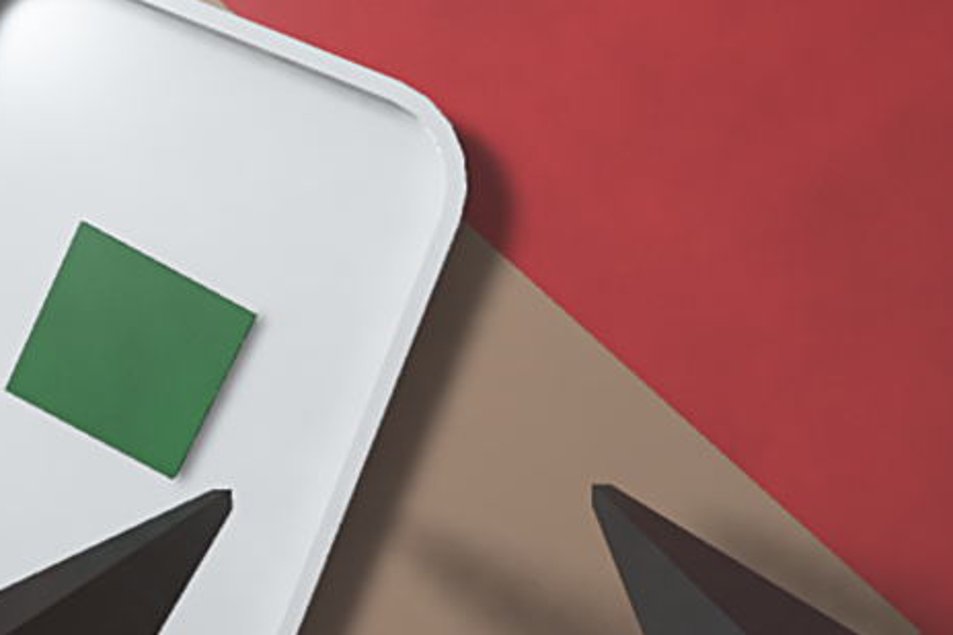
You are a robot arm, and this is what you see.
Is the tile seen at (130,350) higher or lower than the gripper's aim point in the wrist camera, and by what distance?
Move 1.2 inches up.
Left or right: where is the tile seen at (130,350) relative to the jaws?
Confirmed: left.
Is the gap between the fingertips and the surface at (502,465) smaller than 3 inches?
Yes.
